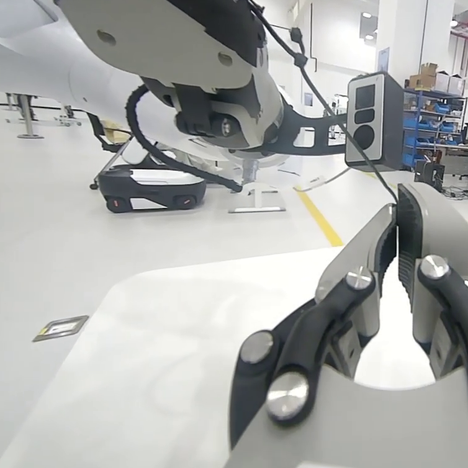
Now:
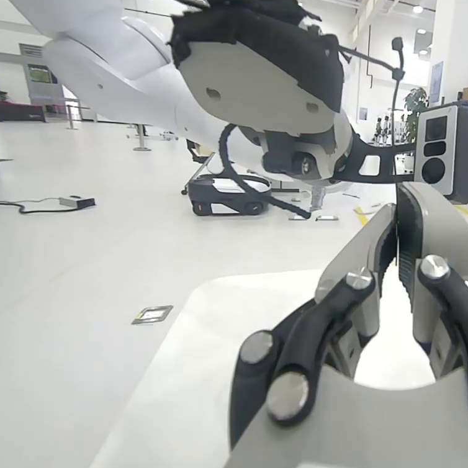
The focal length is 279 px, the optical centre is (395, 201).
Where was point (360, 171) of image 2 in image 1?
[295, 143]
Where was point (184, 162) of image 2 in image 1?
[90, 152]
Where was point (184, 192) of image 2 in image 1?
[94, 186]
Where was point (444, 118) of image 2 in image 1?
[372, 86]
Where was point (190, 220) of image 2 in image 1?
[104, 217]
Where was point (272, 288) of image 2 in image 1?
[209, 278]
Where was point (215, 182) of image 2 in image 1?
[134, 174]
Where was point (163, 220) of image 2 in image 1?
[67, 220]
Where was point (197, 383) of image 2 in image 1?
[122, 380]
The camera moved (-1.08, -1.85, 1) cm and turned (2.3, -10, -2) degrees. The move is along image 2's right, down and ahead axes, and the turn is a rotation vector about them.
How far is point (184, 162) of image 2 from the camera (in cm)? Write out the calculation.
Same point in image 1: (90, 152)
Lens distortion: small
Corrected for the turn = (90, 152) rotated by (-2.3, 10, 2) degrees = (183, 162)
Disparity in x = 183 - 184 = -1 px, too small to triangulate
Depth by eye ≈ 438.6 cm
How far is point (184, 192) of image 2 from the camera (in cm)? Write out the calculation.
Same point in image 1: (94, 186)
Lens distortion: small
Corrected for the turn = (94, 186) rotated by (-2.3, 10, 2) degrees = (184, 190)
Disparity in y = 190 - 192 = -2 px, too small to triangulate
Depth by eye ≈ 310.4 cm
